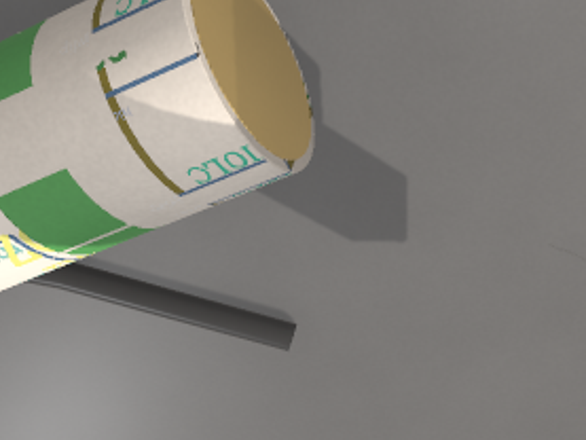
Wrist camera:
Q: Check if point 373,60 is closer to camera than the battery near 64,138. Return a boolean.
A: false
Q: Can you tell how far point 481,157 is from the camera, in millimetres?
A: 138 millimetres
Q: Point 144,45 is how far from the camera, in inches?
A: 4.2 inches
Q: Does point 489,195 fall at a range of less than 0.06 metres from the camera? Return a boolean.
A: false
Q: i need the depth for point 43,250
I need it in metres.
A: 0.124 metres
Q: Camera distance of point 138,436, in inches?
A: 7.3 inches
